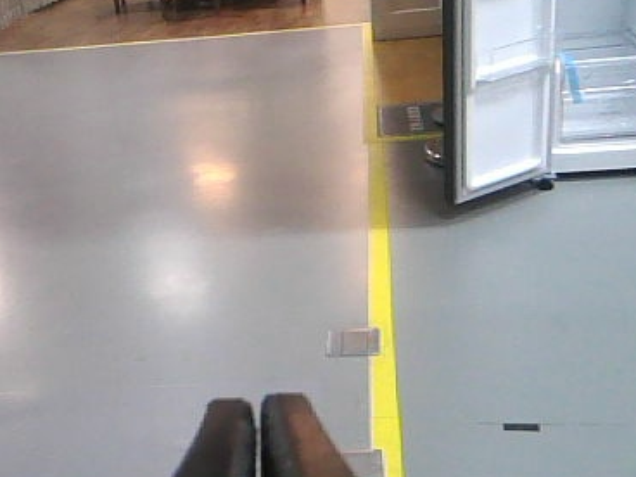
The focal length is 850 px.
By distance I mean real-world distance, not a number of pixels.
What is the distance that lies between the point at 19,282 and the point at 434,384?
4.030ft

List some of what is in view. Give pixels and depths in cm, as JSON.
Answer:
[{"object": "door", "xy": [500, 37], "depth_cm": 231.5}, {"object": "fridge", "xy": [612, 19], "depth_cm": 291.0}]

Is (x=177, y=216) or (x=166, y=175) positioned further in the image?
(x=166, y=175)

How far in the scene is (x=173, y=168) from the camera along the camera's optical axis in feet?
10.223

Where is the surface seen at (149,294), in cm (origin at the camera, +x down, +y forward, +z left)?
(14.7, 218.9, 43.7)

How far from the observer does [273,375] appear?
70.57 inches

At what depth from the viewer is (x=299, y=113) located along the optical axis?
366.5cm

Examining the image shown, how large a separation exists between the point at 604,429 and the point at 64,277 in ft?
4.769

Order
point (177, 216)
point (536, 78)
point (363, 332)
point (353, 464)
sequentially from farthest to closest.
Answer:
point (177, 216)
point (536, 78)
point (363, 332)
point (353, 464)

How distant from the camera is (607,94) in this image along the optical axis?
2.626 meters

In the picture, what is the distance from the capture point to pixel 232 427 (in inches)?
4.15

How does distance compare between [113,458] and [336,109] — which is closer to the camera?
[113,458]

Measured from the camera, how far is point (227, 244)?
2445 mm

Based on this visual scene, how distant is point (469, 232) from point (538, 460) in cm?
96.8

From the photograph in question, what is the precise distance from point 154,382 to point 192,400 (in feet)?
0.397

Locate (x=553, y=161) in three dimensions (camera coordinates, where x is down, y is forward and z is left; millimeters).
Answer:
(-231, 2638, -706)

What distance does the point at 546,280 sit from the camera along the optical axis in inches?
82.07

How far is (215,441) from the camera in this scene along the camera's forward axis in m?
0.102
